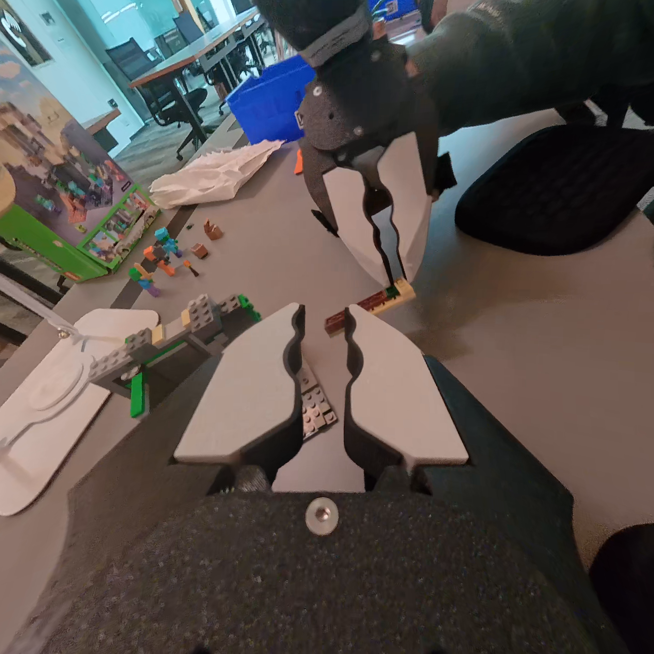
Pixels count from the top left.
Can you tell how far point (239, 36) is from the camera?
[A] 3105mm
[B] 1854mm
A
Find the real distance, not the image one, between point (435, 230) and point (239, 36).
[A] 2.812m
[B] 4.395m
B
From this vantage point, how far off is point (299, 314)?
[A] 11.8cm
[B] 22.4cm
A
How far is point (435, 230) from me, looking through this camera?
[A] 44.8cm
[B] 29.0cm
B
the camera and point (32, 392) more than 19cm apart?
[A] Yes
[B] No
A
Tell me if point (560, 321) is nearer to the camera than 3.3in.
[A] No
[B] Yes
A
